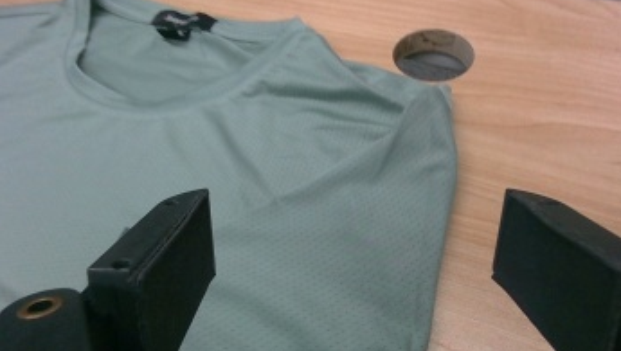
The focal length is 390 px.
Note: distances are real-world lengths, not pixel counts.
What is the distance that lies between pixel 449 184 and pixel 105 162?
0.193m

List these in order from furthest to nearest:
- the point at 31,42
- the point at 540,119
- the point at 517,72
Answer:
the point at 31,42 > the point at 517,72 > the point at 540,119

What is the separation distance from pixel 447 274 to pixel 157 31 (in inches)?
10.31

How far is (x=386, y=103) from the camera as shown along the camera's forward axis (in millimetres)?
222

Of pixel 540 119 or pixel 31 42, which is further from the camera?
pixel 31 42

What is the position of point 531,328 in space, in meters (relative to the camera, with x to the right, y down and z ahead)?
(0.089, 0.062, 0.152)

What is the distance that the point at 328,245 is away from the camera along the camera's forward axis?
18.3 cm

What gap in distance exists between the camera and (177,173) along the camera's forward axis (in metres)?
0.220

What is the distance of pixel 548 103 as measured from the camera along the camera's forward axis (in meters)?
0.213

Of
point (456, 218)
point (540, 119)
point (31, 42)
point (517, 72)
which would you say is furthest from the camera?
point (31, 42)

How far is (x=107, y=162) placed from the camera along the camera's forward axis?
232 millimetres

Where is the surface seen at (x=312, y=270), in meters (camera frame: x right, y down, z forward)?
(0.001, 0.044, 0.177)

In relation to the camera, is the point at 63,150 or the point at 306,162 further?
the point at 63,150

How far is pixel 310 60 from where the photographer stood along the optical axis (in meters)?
0.244

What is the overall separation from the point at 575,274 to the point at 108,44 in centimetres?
32.4

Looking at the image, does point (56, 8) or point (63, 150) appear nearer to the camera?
point (63, 150)

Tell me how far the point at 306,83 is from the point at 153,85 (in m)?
0.107

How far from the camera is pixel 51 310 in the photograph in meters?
0.061

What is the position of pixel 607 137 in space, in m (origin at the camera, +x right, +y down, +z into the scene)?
(0.153, -0.019, 0.196)

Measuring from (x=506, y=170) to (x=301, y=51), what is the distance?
13.9cm

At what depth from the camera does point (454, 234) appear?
0.179 m

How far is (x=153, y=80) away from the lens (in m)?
0.269

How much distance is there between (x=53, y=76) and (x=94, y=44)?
38 millimetres
